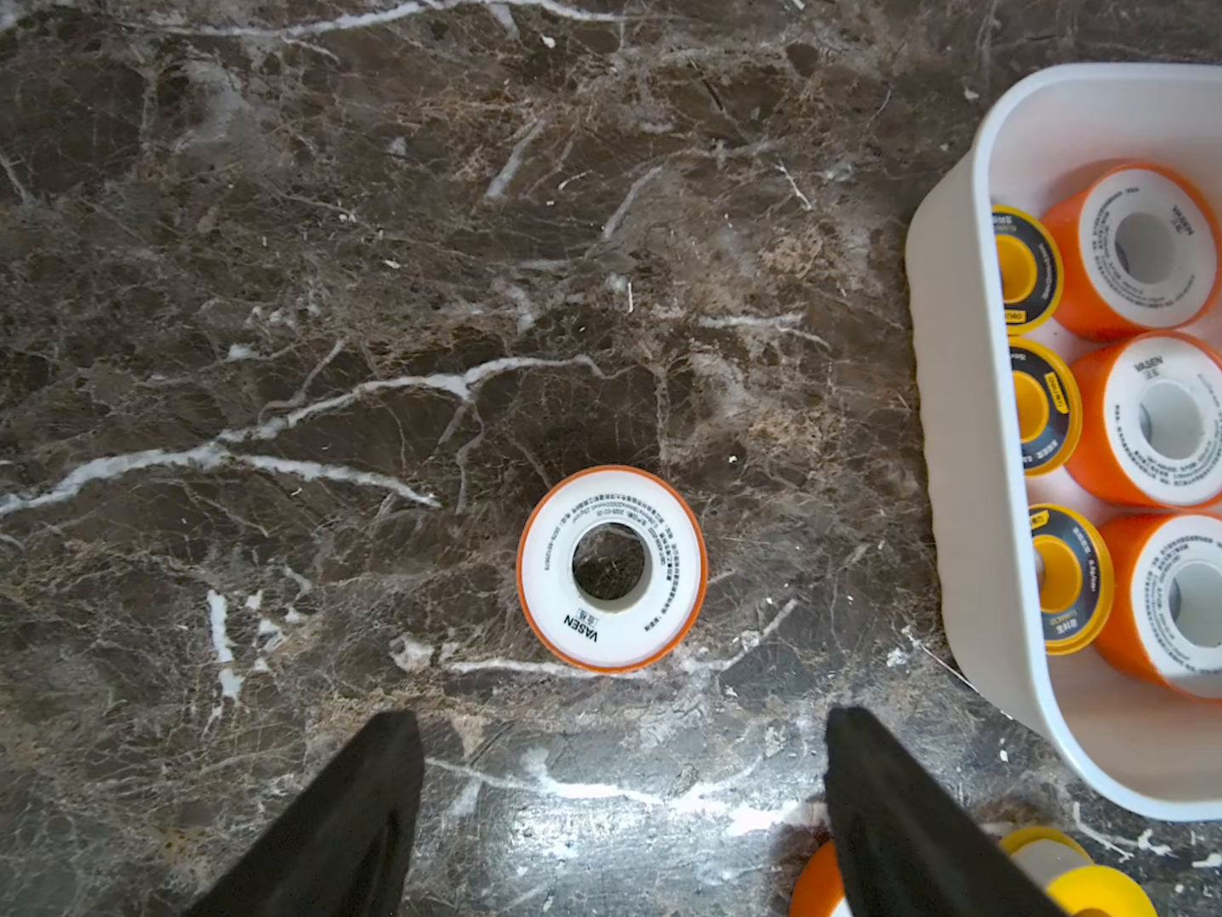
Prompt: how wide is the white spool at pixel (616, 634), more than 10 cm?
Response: no

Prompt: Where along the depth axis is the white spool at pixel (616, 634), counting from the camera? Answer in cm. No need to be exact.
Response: Close to 21 cm.

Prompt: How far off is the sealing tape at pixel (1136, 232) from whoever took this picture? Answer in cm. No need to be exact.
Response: Maybe 25 cm.

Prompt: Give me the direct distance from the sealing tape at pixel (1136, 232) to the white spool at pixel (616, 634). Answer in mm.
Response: Somewhere around 280 mm.

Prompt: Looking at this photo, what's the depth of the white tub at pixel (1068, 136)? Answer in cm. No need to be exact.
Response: Close to 23 cm.

